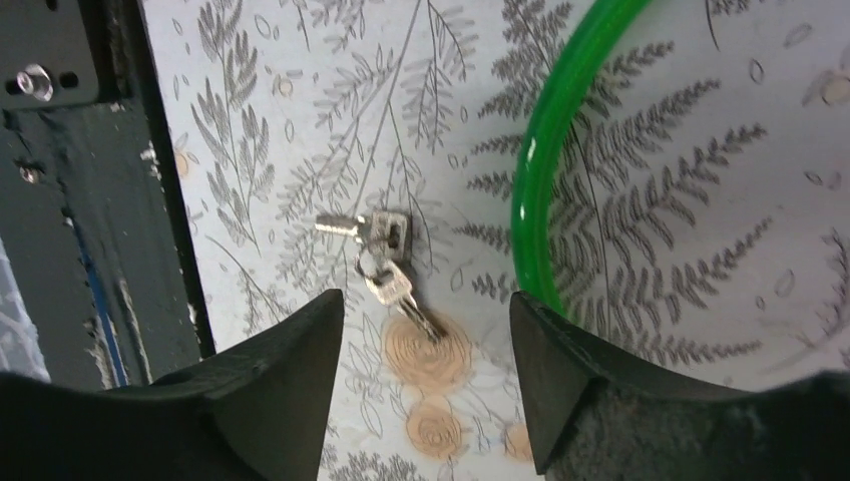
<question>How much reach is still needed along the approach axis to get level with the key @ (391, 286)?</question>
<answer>Around 0.020 metres forward.</answer>
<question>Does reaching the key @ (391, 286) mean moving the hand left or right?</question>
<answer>Should be left.</answer>
